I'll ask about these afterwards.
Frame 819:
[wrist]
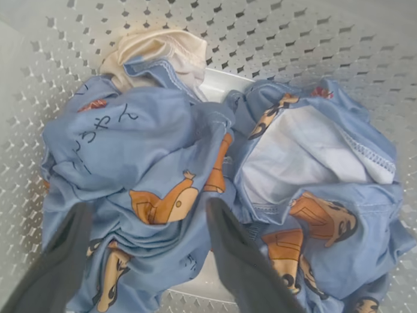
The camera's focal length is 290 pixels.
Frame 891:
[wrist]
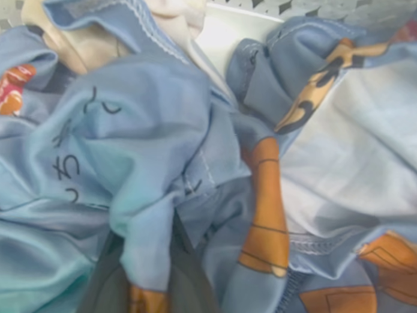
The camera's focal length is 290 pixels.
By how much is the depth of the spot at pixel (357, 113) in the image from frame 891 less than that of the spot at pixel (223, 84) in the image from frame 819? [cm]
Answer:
12.5 centimeters
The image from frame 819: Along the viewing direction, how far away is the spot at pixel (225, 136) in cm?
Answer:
~16.5 centimeters
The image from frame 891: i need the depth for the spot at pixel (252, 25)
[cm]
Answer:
~12.5 centimeters
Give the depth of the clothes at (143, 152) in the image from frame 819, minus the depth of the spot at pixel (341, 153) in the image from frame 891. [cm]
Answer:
3.9 centimeters
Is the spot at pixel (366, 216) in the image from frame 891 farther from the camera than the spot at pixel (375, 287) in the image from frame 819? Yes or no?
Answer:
No
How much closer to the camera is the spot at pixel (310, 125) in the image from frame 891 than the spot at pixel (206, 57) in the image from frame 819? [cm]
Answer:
10.2 centimeters
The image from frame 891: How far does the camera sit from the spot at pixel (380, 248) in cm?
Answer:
~10.8 centimeters
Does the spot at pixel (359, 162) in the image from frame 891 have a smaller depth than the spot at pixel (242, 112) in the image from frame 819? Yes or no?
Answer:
Yes
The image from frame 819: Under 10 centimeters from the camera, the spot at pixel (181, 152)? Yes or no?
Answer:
No
